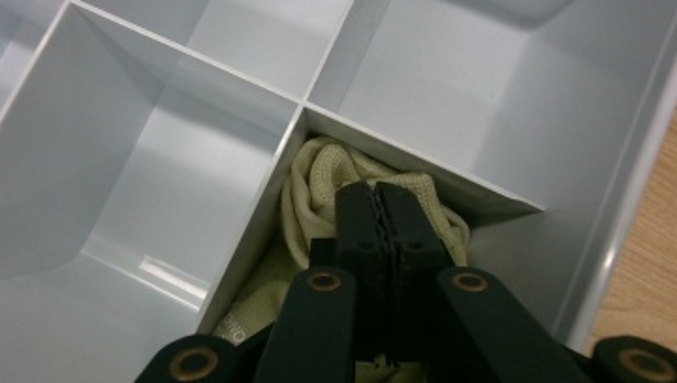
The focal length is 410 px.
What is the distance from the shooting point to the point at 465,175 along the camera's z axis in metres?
0.091

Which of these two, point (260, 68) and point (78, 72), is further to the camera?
point (260, 68)

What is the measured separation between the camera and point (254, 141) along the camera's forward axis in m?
0.145

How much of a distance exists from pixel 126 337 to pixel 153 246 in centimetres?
3.5

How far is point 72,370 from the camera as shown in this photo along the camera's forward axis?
90 mm

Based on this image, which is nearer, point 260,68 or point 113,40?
point 113,40

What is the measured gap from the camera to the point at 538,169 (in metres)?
0.102

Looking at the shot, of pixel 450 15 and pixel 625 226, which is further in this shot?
pixel 450 15

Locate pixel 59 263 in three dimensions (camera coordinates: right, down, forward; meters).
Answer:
(-0.091, 0.024, 0.132)

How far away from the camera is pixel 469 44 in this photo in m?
0.148

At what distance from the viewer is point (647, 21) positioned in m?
0.083

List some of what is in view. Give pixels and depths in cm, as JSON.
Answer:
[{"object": "crumpled cream cloth", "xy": [314, 177], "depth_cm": 9.2}]

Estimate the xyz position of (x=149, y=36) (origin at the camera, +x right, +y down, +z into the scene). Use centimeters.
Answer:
(-4.4, -3.6, 9.4)

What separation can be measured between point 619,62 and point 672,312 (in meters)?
0.102

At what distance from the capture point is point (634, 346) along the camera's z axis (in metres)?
0.054

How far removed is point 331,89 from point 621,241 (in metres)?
0.078

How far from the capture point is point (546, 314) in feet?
0.245

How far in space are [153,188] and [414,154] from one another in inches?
3.84
